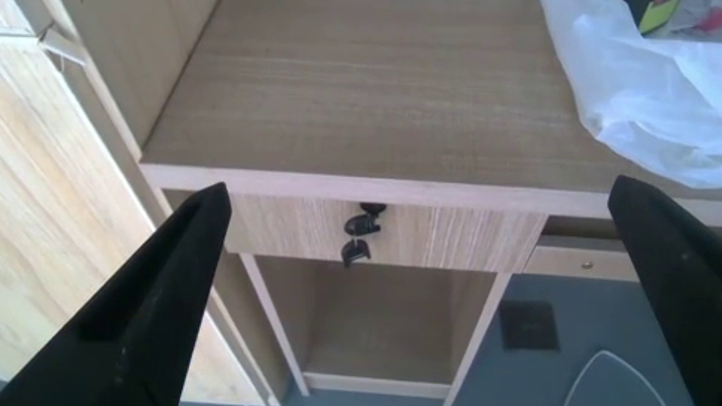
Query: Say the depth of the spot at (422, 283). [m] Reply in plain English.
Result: From the look of it, the spot at (422, 283) is 0.902 m from the camera.
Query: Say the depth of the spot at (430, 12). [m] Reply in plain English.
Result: From the look of it, the spot at (430, 12) is 0.477 m from the camera.
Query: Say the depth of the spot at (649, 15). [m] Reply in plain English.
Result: From the look of it, the spot at (649, 15) is 0.425 m from the camera.
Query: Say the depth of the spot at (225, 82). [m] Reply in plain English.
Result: From the look of it, the spot at (225, 82) is 0.414 m from the camera.
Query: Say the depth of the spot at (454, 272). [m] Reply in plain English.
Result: From the look of it, the spot at (454, 272) is 0.872 m from the camera.
